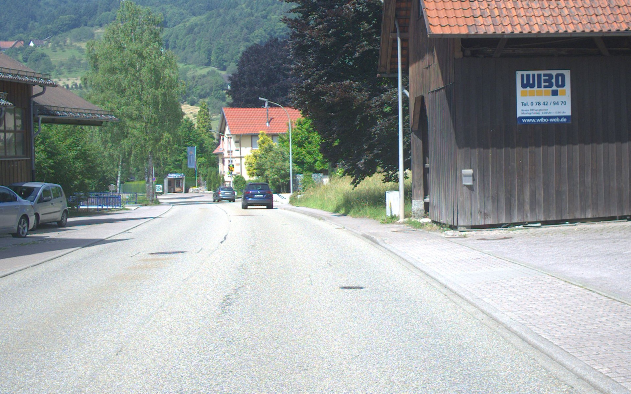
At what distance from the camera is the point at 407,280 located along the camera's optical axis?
16.9 metres

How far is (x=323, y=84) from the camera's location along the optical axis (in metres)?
41.3

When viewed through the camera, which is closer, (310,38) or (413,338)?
(413,338)

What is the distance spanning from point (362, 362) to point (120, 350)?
2.15 m

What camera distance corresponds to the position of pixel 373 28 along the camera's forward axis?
41.0 metres

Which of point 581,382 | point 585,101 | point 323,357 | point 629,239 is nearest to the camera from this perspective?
point 581,382

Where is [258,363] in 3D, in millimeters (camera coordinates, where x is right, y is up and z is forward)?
(-446, -1388, 9197)

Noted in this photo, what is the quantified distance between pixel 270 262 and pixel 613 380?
40.0ft

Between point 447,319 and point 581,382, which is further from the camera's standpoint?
point 447,319

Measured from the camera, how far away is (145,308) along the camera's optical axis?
13.2m

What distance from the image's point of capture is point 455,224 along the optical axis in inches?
1195

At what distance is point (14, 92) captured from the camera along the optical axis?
114ft

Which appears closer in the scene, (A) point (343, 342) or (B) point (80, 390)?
(B) point (80, 390)

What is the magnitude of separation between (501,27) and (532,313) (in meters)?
14.1

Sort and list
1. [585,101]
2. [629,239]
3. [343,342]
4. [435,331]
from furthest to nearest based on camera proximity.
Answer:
[585,101] > [629,239] > [435,331] > [343,342]

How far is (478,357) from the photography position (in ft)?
31.5

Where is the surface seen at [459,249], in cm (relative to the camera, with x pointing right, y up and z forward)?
(292, -111, 2244)

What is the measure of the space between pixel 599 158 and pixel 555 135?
1195mm

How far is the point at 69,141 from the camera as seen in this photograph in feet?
219

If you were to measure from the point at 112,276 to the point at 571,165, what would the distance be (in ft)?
42.1

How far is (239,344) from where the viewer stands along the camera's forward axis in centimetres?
1024

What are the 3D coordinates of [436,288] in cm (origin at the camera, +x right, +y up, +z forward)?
(170, -131, 1555)

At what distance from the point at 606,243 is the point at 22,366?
49.6ft
